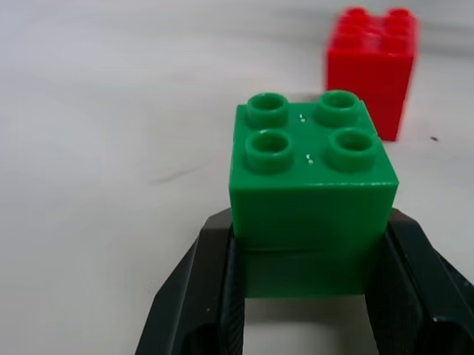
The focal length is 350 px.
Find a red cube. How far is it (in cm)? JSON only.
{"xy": [373, 60], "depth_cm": 12.2}
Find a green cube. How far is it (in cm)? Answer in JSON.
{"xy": [313, 204], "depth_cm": 6.9}
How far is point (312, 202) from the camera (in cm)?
6.9
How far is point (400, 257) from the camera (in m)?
0.07
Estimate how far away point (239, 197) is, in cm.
6.9
